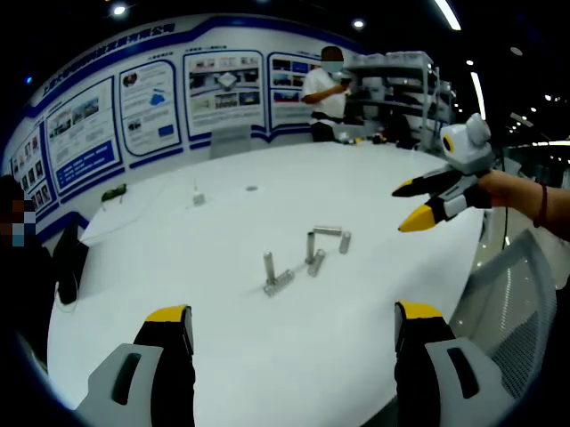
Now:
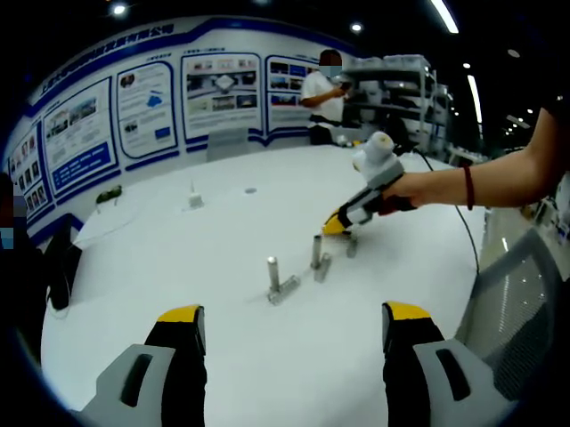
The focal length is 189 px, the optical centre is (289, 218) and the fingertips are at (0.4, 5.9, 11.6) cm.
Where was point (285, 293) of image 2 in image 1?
[281, 286]
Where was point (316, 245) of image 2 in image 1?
[310, 241]
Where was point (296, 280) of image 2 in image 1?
[290, 274]
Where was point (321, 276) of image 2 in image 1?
[315, 270]
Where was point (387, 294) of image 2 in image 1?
[378, 288]
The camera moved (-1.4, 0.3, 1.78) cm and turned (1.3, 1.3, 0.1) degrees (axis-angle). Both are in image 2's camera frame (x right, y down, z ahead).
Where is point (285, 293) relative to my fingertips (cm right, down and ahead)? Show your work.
Same point in image 1: (281, 286)
Lens distortion: small
Corrected for the turn = (281, 286) rotated by (-1.3, -1.3, -0.1) degrees = (277, 291)
Disparity in x = 277 - 285 = -8 px, too small to triangulate
Estimated depth ≈ 24.8 cm
Right of the camera ≈ -0.5 cm
Down from the camera ≈ 10.5 cm
Offset = (right, down, depth) - fingertips = (-0.5, 10.5, 24.8) - (0.4, 5.9, 11.6) = (-0.9, 4.6, 13.2) cm
Between the fingers? no
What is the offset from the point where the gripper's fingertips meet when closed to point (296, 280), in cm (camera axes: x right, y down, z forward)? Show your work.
Same point in image 1: (290, 274)
Lens distortion: small
Corrected for the turn = (290, 274) rotated by (-1.3, -1.3, -0.1) degrees = (286, 279)
Disparity in x = 286 - 296 = -10 px
Pixels from centre = 286 - 289 = -3 px
Depth = (focal length × move right - pixels from centre × move ahead) / disparity = (189 × (-1.4) - (-3) × 1.78) / (-10) = (-264.6 - (-5.34)) / (-10) = -259.26 / (-10) = 25.9 cm
Right of the camera ≈ 0.9 cm
Down from the camera ≈ 9.0 cm
Offset = (right, down, depth) - fingertips = (0.9, 9.0, 25.9) - (0.4, 5.9, 11.6) = (0.5, 3.1, 14.3) cm
Between the fingers? no
